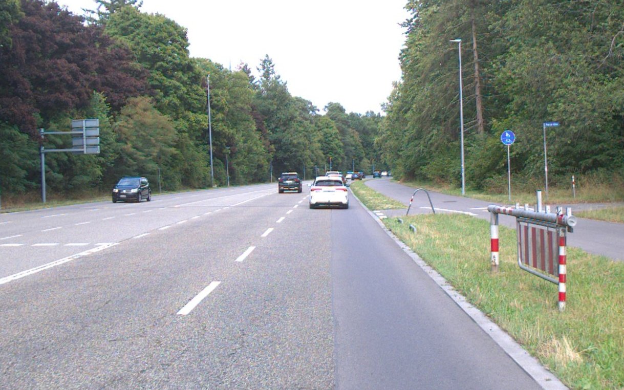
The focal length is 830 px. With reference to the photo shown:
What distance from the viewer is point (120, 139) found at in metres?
71.5

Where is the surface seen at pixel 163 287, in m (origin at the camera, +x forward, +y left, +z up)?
(11.91, 2.12, -1.26)

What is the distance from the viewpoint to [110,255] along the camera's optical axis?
1697cm

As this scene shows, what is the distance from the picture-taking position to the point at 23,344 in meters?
7.89

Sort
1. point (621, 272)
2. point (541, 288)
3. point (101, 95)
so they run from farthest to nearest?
point (101, 95), point (621, 272), point (541, 288)

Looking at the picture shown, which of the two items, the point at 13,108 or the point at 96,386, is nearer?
the point at 96,386

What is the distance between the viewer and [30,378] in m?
6.54

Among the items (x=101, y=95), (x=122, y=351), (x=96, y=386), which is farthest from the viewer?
(x=101, y=95)

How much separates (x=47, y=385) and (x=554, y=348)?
14.3ft

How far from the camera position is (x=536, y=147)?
122ft

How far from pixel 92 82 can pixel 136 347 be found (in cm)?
6090

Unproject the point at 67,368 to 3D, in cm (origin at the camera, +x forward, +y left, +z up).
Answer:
(693, 201, -137)

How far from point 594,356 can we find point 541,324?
980 millimetres

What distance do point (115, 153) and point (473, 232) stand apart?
173 feet

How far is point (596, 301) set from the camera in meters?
10.2

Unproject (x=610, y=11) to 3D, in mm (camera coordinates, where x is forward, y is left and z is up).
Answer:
(38108, -13947, 8191)

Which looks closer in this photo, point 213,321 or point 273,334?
point 273,334

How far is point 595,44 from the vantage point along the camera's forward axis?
4262 cm

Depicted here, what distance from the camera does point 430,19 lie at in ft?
232

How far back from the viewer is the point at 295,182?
66146 millimetres

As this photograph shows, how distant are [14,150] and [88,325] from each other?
158 feet

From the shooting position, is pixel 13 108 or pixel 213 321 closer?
pixel 213 321

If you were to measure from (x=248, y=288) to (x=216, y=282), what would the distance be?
2.57ft
